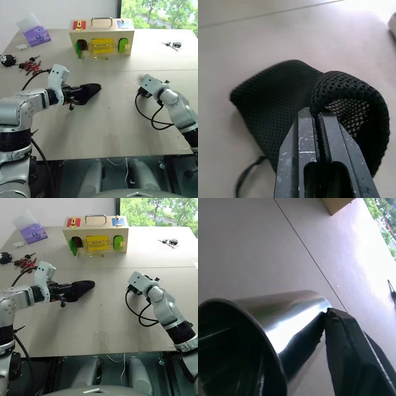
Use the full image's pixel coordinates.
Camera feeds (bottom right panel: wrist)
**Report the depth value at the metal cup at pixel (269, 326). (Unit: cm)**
around 6.3 cm

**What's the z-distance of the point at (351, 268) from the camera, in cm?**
around 28.7 cm

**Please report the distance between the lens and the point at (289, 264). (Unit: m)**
around 0.178 m

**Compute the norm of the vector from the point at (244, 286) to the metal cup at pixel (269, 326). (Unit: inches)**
around 3.0 in

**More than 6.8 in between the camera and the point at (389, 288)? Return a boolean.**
true

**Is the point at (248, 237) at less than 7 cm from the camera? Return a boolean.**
false

